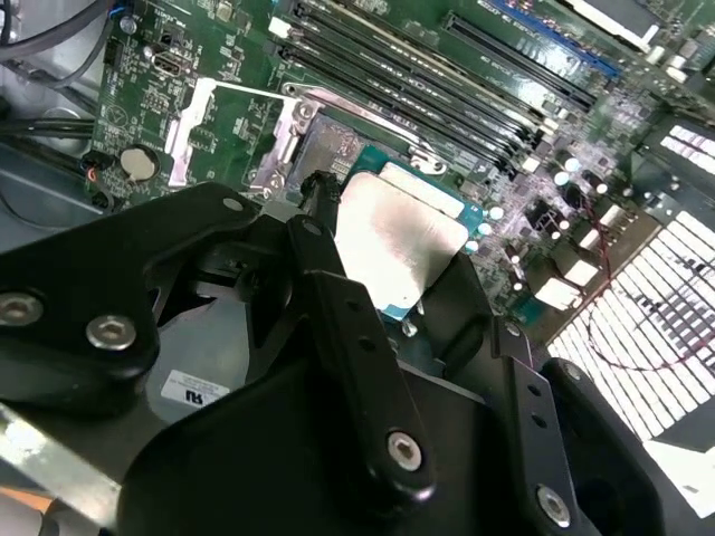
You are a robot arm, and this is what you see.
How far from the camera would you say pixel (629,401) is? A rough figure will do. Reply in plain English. Looking through the camera, pixel (629,401) is about 8 in away.
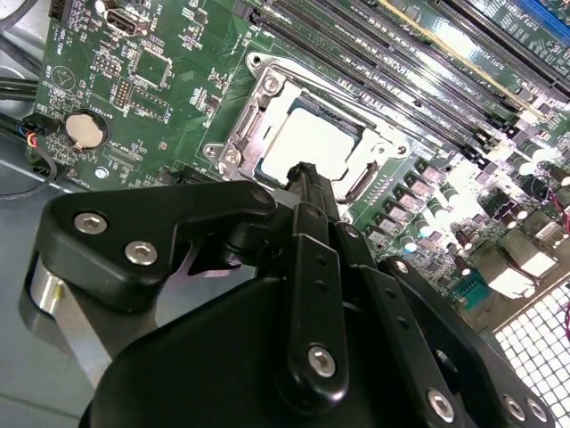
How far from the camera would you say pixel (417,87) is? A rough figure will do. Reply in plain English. Looking through the camera, pixel (417,87) is about 7 in away.
